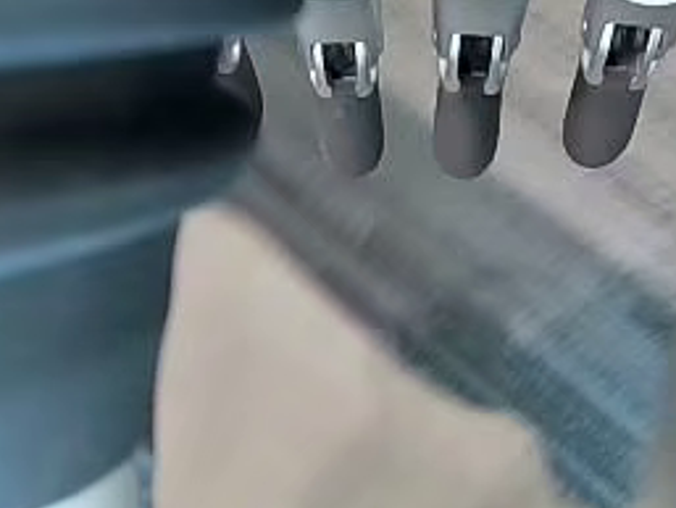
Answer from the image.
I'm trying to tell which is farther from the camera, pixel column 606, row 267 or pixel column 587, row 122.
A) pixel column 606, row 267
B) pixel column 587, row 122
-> A
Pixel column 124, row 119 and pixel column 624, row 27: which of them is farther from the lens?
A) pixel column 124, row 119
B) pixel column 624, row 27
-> B
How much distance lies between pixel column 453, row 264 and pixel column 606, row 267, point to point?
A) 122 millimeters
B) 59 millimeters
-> A
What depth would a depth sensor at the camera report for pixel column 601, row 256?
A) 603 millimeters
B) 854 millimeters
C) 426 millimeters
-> A
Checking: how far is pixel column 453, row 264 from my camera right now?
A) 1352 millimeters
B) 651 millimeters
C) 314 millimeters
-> B
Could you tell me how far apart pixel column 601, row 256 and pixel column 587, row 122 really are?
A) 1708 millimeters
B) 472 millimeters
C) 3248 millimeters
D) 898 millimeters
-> B
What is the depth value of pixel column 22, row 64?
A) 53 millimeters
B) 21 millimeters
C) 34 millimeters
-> A
